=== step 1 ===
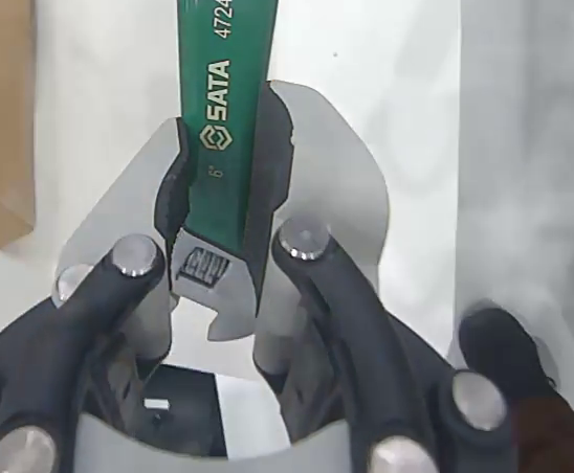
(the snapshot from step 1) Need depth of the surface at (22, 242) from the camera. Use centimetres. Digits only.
33.7
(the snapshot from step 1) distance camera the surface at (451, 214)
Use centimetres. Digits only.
26.3
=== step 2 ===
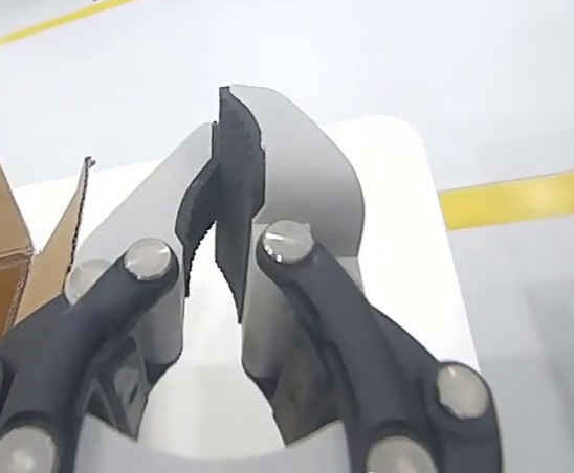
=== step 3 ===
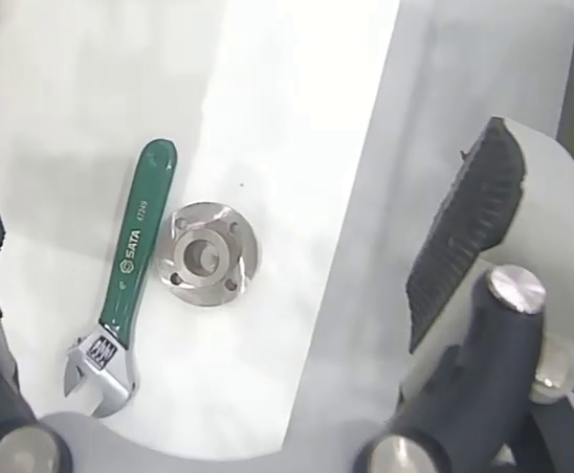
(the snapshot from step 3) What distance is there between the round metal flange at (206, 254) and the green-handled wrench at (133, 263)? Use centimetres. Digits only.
4.4
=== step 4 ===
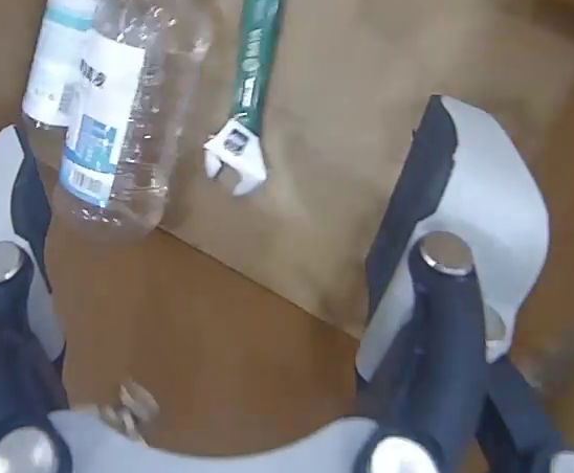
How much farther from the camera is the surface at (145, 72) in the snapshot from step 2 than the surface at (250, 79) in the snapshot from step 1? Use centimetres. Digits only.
166.3
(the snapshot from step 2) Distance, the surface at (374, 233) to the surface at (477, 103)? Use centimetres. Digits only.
98.4
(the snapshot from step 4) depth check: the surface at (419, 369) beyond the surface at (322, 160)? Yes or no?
No
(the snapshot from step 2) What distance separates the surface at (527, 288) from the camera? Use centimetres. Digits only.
102.2
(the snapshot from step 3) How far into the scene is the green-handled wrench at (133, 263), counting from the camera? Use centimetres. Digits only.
27.7
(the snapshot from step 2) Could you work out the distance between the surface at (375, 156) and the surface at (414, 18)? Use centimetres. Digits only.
123.5
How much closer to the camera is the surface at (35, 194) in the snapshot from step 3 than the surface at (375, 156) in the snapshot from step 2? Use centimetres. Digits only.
20.3
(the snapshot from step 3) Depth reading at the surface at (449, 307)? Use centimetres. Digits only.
9.0
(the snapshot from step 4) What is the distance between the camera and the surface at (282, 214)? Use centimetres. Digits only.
31.7
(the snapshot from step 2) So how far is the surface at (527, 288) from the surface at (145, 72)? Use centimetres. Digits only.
142.8
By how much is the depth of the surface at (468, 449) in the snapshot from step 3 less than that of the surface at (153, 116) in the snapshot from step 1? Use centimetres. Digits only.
21.1
